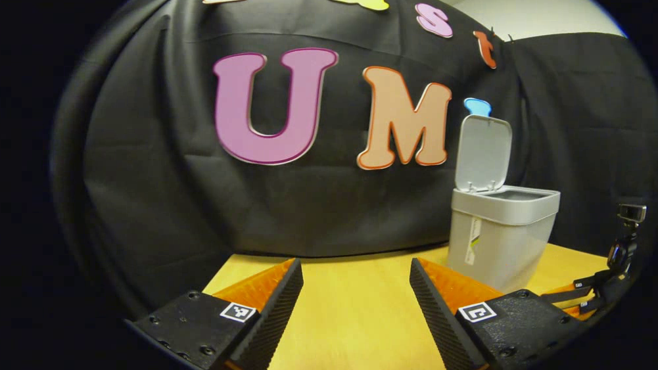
Estimate the distance between the camera and pixel (208,69). Use m.
=> 0.369
Judging from the image, how far is pixel (208,69) from pixel (305,110), in m?
=> 0.280
What's the camera's distance to pixel (457,264), in m?
=> 0.361
Work out how far pixel (457,264) is from pixel (376,113). Use m.
=> 0.451
Where along the depth axis is pixel (293,167), counting from the camera, in m?
=> 0.484
From this vantage point, how far off is pixel (461,152), in m?
=> 0.371
In three-dimensional space, how far apart are pixel (513,68) and pixel (461,152), in m?
=> 0.861
the depth at pixel (376,113), in m?
=> 0.487
